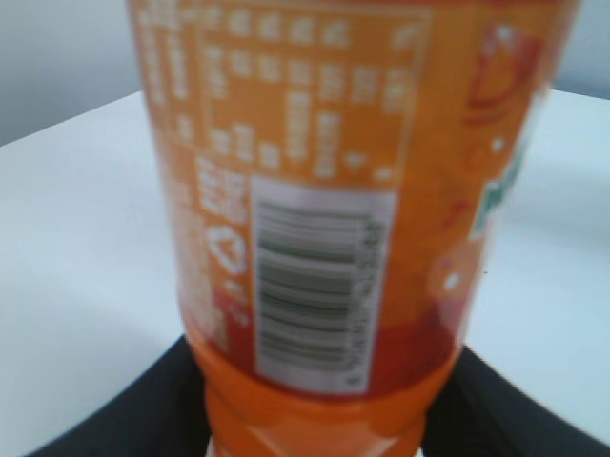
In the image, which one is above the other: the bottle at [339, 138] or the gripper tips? The bottle at [339, 138].
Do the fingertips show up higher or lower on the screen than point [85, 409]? Higher.
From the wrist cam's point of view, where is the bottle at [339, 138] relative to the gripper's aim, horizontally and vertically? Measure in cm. 0.1 cm to the right; 6.3 cm up.
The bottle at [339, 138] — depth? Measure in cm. 4.6 cm.
